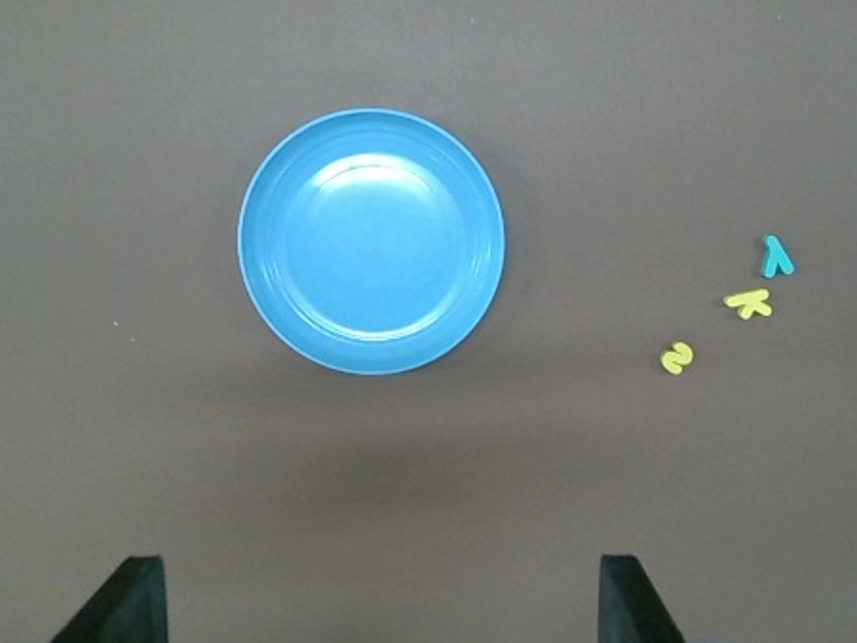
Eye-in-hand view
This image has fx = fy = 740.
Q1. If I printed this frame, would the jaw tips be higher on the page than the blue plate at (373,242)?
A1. No

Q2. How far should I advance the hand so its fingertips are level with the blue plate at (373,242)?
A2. 40.6 centimeters

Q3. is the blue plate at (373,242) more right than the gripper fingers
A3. No

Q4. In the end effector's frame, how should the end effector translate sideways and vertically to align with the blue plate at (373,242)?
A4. Left by 3.5 centimeters, up by 6.6 centimeters

